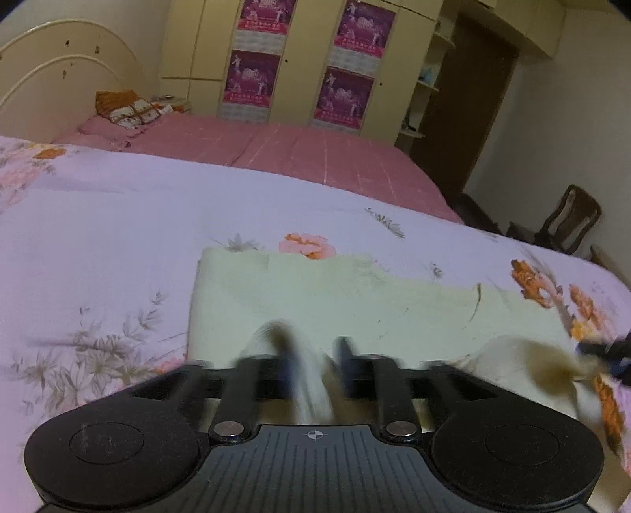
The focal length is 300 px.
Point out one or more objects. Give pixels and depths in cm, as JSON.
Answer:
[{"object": "floral bed", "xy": [99, 221], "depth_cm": 23.5}]

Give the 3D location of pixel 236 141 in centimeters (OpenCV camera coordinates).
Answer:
(-40.1, -66.9, 133.6)

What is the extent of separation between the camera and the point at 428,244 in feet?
1.160

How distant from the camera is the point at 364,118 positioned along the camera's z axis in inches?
86.07

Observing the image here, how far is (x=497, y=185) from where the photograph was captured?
2.699m

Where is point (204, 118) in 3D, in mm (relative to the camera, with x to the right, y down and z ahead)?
(-745, -1044, 1667)

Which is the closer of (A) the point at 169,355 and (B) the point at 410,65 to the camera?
(A) the point at 169,355

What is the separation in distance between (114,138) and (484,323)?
1.598 metres

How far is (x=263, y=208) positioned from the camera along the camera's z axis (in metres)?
0.317

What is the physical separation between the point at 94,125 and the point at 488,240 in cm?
174.8

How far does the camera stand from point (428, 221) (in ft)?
1.322

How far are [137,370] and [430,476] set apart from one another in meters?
0.173

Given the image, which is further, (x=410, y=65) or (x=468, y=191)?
(x=468, y=191)

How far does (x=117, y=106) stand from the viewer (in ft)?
3.964

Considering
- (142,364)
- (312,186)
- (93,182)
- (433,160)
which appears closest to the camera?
(142,364)

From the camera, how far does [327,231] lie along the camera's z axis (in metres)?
0.313

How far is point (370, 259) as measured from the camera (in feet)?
0.946

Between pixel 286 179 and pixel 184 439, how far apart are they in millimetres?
367
